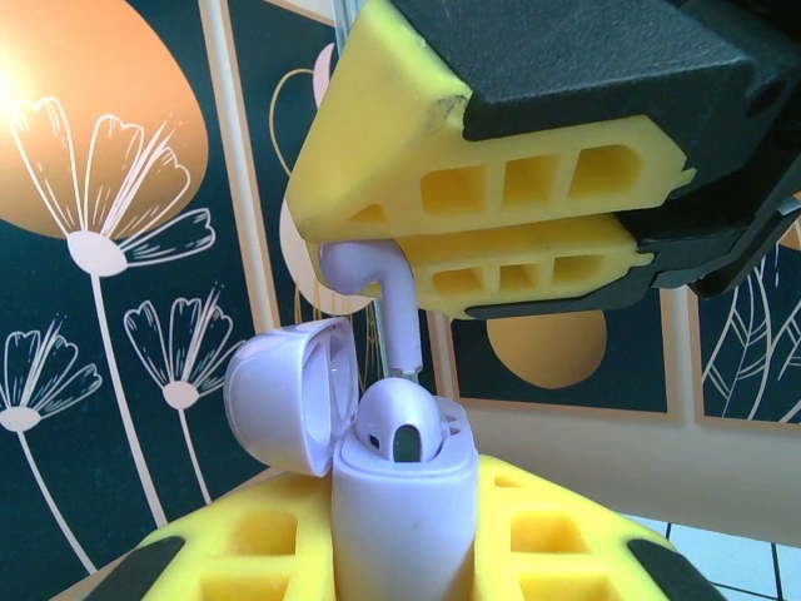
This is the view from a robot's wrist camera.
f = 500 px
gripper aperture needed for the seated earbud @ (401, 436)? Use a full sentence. Width-wise, the seated earbud @ (401, 436) comes in at 13 mm.
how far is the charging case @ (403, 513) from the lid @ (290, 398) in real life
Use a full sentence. The 3D distance between the lid @ (290, 398) and the charging case @ (403, 513) comes to 21 mm.
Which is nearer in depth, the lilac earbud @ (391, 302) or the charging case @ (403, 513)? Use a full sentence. Out of the lilac earbud @ (391, 302) and the charging case @ (403, 513), closest to the camera is the charging case.
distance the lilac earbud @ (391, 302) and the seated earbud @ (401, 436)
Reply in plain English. Straight-line distance, the lilac earbud @ (391, 302) to the seated earbud @ (401, 436): 31 mm.
